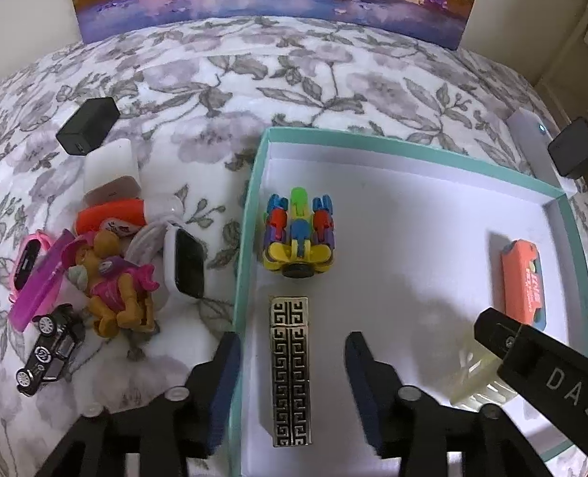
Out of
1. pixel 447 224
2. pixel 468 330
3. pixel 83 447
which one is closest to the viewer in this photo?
pixel 83 447

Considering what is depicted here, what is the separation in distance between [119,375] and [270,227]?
0.419 ft

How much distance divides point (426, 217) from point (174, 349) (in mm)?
187

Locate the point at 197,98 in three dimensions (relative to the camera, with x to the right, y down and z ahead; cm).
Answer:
(-8.5, -12.7, 22.9)

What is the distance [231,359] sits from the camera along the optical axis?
9.7cm

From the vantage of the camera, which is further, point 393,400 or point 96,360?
point 96,360

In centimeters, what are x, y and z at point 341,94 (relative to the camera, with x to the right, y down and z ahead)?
(4.3, -13.3, 24.1)

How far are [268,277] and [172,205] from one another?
0.076m

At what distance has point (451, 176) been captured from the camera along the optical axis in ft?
0.671

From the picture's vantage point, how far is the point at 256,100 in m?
0.228

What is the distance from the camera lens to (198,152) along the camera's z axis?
20.4cm

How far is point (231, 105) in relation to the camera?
0.225 m

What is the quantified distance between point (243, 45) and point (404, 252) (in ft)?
0.901

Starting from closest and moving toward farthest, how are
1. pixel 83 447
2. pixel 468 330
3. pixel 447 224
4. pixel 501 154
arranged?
1. pixel 83 447
2. pixel 468 330
3. pixel 447 224
4. pixel 501 154

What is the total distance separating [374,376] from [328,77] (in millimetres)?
263

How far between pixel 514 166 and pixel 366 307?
0.767 feet

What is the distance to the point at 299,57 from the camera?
0.845ft

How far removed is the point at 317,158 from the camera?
201 millimetres

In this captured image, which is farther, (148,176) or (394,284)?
(148,176)

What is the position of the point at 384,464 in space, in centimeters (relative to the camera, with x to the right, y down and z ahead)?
(5.4, 13.1, 12.5)

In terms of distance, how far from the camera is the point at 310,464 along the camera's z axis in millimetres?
125

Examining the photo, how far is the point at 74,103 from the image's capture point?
21.3 cm

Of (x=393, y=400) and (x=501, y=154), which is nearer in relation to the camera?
(x=393, y=400)
